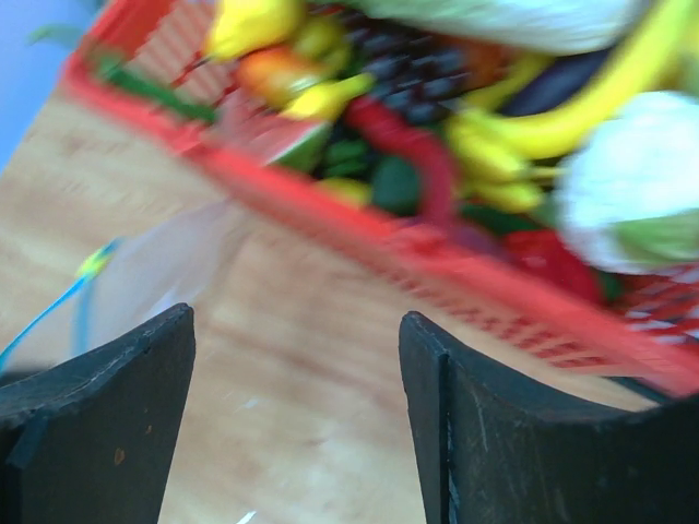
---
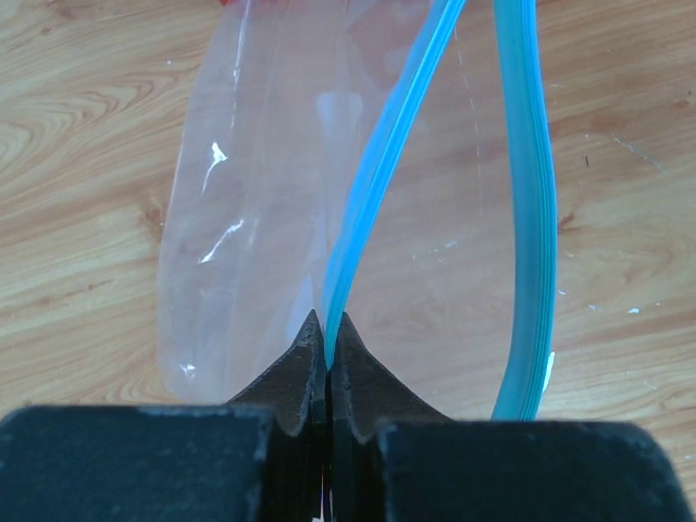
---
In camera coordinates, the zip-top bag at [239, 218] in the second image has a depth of 13.2 inches.
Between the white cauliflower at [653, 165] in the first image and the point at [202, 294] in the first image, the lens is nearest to the white cauliflower at [653, 165] in the first image.
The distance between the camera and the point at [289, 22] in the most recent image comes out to 13.3 inches.
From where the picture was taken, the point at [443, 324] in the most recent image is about 12.5 inches away.
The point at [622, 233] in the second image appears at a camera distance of 12.3 inches.
